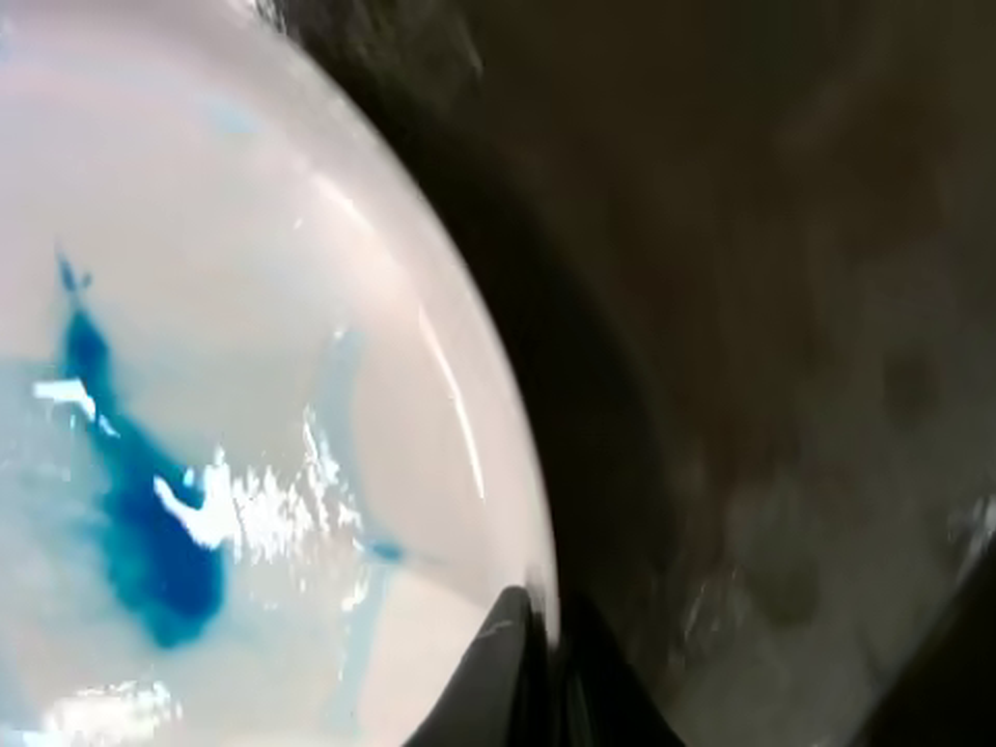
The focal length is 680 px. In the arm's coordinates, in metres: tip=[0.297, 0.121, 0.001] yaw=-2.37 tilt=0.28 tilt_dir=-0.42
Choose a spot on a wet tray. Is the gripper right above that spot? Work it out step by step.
Wet tray: pixel (864, 312)
Spot straight below the gripper: (550, 588)
Error right in the image ≈ 0.043 m
Error up in the image ≈ 0.043 m
Image right, in the arm's axes = (cos(yaw), sin(yaw)) = (cos(-2.37), sin(-2.37)) = (-0.717, -0.697)
Image up, in the arm's axes = (-sin(yaw), cos(yaw)) = (0.697, -0.717)
Move = error right · image right + error up · image up = 0.043 · (-0.717, -0.697) + 0.043 · (0.697, -0.717) = (-0.001, -0.061) m
Target = tip + move = (0.297, 0.121) + (-0.001, -0.061) = (0.296, 0.060) m
Length of the move = √((-0.001)² + (-0.061)²) = 0.061 m
Lined up (within 0.02 m)? 0.061 ≥ 0.02, so no
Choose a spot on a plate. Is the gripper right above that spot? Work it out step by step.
Plate: pixel (135, 416)
Spot straight below the gripper: (550, 588)
Error right in the image ≈ -0.063 m
Error up in the image ≈ 0.026 m
Image right, in the arm's axes = (cos(yaw), sin(yaw)) = (cos(-2.37), sin(-2.37)) = (-0.717, -0.697)
Image up, in the arm's axes = (-sin(yaw), cos(yaw)) = (0.697, -0.717)
Move = error right · image right + error up · image up = -0.063 · (-0.717, -0.697) + 0.026 · (0.697, -0.717) = (0.063, 0.025) m
Target = tip + move = (0.297, 0.121) + (0.063, 0.025) = (0.360, 0.146) m
Length of the move = √(0.063² + 0.025²) = 0.068 m
Lined up (within 0.02 m)? 0.068 ≥ 0.02, so no
